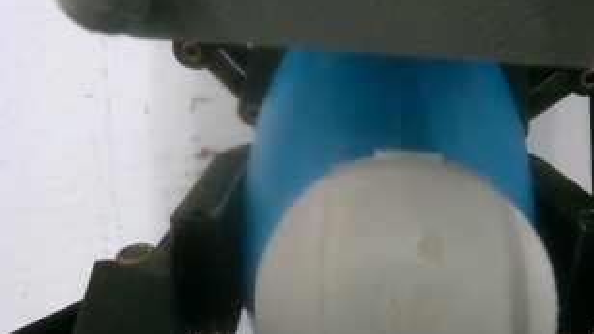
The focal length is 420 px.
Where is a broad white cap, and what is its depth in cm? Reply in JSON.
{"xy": [407, 286], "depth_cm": 5.6}
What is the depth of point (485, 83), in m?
0.076
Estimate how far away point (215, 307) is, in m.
0.077
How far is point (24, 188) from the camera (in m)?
0.268
